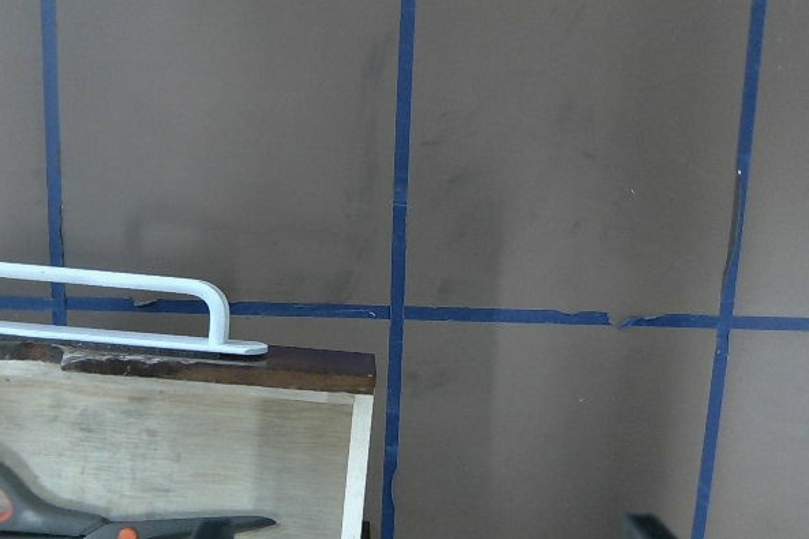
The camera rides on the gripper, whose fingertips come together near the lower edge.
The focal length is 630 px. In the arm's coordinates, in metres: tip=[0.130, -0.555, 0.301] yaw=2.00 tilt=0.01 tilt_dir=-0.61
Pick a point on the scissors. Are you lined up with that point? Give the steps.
Scissors: pixel (15, 535)
Where the gripper would land: (397, 335)
Error right in the image ≈ -0.215 m
Error up in the image ≈ -0.088 m
Image right, in the arm's axes = (cos(yaw), sin(yaw)) = (cos(2.00), sin(2.00)) = (-0.416, 0.909)
Image up, in the arm's axes = (-sin(yaw), cos(yaw)) = (-0.909, -0.416)
Move = error right × image right + error up × image up = -0.215 × (-0.416, 0.909) + (-0.088) × (-0.909, -0.416) = (0.169, -0.159) m
Target = tip + move = (0.130, -0.555) + (0.169, -0.159) = (0.299, -0.714) m
Length of the move = √(0.169² + (-0.159)²) = 0.232 m
Lined up (within 0.02 m)? 0.232 ≥ 0.02, so no
